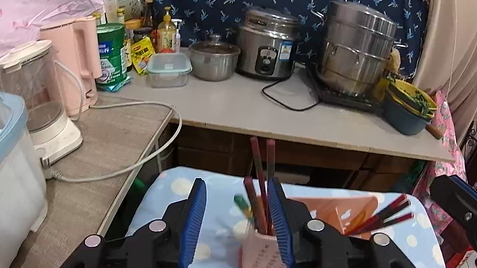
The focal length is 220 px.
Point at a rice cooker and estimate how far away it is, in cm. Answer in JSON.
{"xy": [268, 32], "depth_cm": 72.5}
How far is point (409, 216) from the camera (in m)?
0.17
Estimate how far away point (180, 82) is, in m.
0.70
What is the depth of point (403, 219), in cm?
17.3
